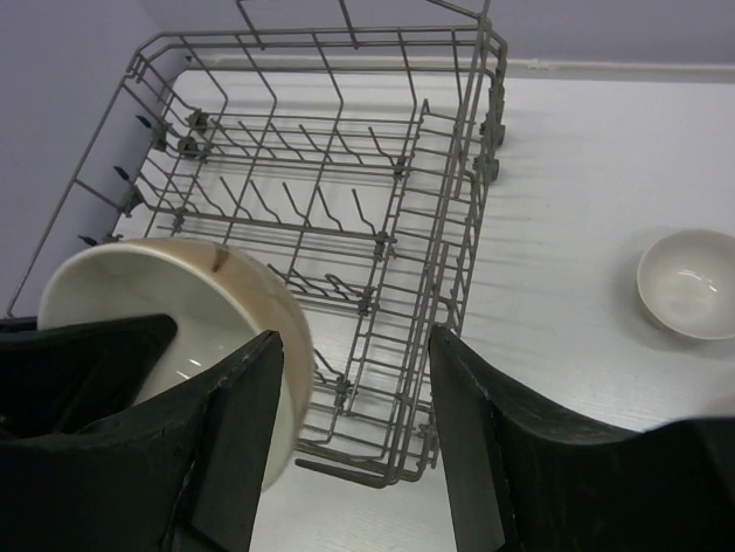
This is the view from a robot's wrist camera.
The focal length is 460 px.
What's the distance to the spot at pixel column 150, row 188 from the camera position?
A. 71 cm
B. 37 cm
A.
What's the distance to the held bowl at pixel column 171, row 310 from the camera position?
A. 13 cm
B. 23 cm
B.
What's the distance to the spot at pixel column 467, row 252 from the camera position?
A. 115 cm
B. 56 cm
B.
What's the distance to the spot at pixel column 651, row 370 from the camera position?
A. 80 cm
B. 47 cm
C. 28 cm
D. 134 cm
B.
